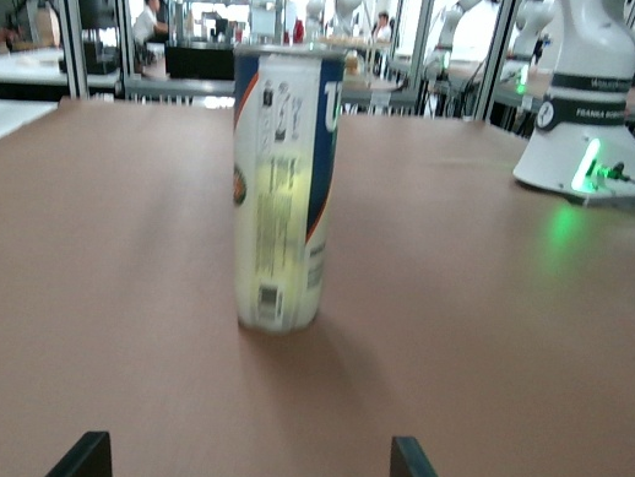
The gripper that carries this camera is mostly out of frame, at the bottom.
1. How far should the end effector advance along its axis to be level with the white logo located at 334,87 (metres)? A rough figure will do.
0.16
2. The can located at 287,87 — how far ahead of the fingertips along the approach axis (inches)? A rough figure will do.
6
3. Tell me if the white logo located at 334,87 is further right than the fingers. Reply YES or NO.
YES
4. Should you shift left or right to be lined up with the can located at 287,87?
right
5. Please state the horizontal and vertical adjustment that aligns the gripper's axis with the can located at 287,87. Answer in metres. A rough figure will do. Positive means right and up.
[0.01, 0.17]
